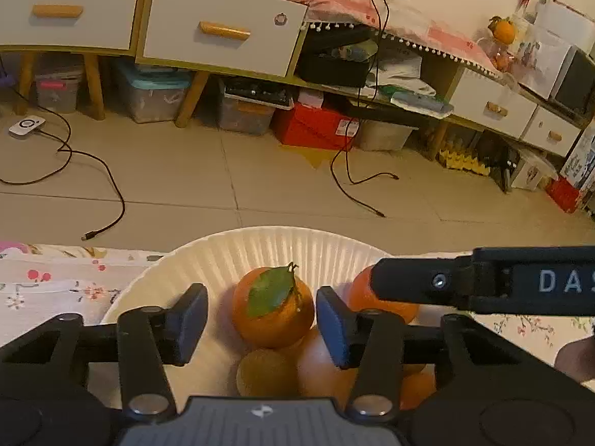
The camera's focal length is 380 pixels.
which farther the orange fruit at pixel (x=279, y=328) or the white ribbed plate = The white ribbed plate.
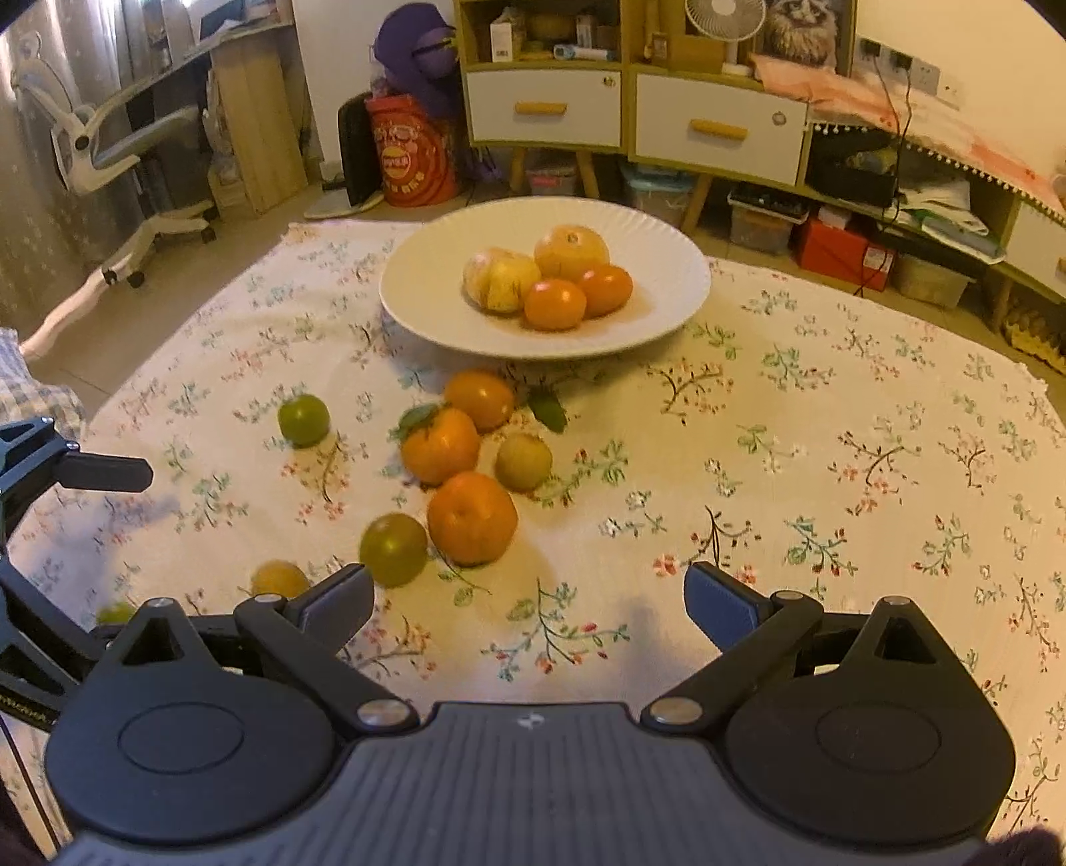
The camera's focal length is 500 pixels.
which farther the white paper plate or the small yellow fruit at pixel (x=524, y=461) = The white paper plate.
